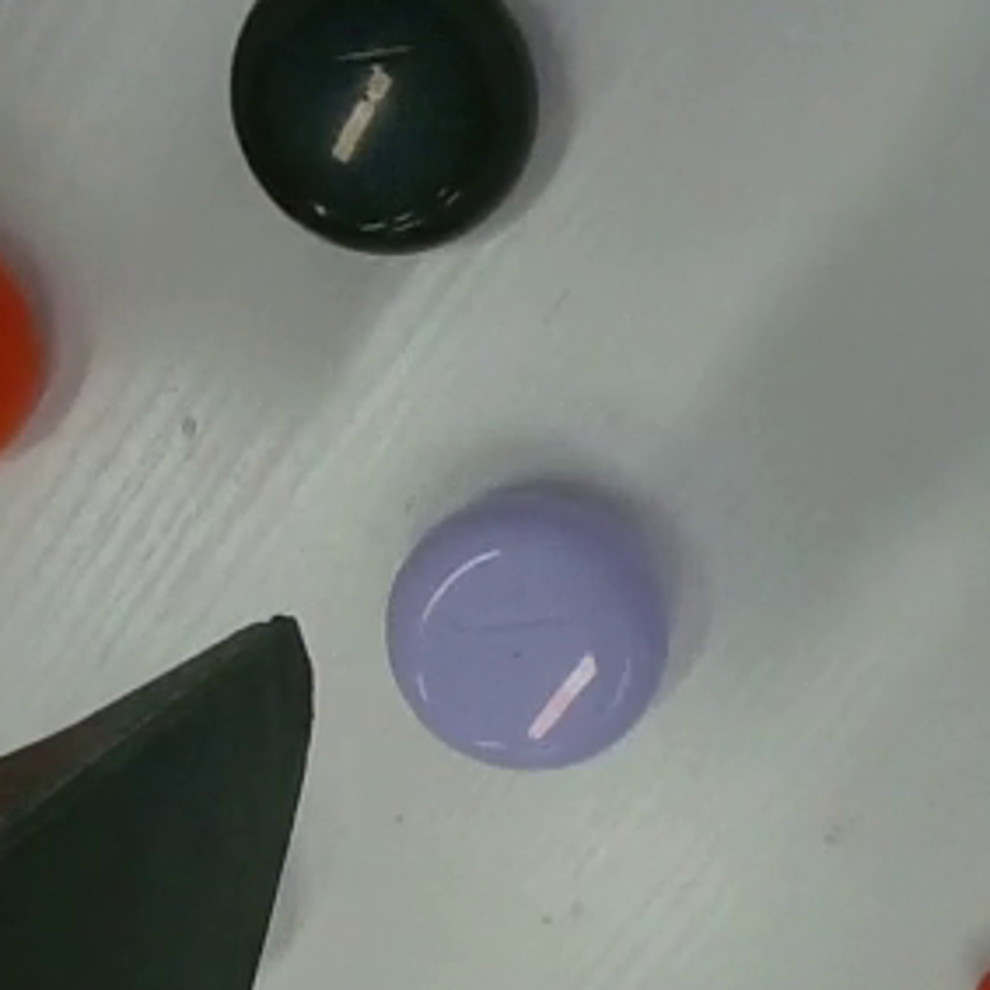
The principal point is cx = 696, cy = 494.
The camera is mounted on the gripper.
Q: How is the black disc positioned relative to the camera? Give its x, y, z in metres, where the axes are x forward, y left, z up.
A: (0.211, 0.049, 0.066)
